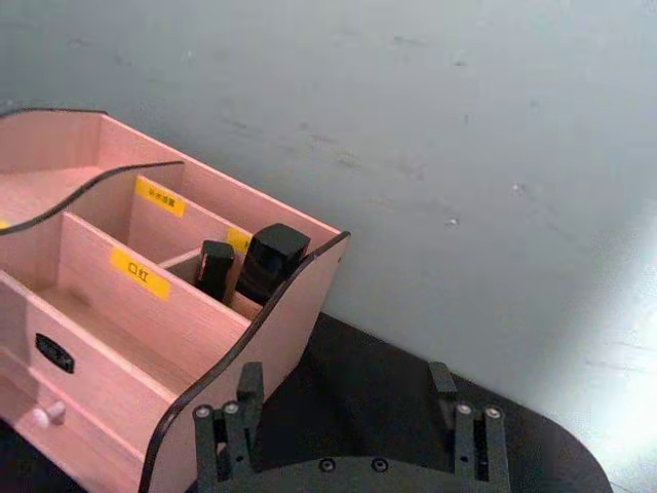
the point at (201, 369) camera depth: 10.1 in
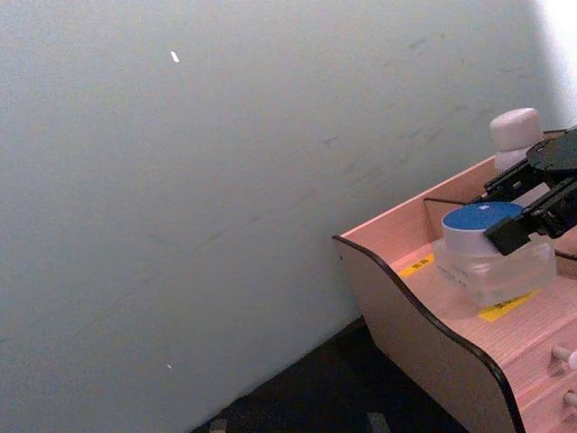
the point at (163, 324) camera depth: 14.9 in
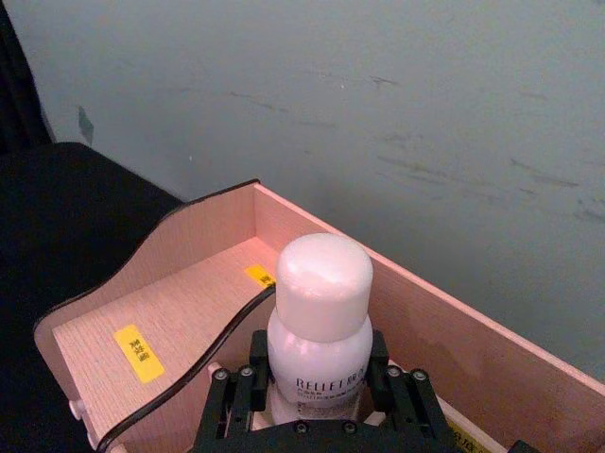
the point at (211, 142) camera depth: 18.0 in
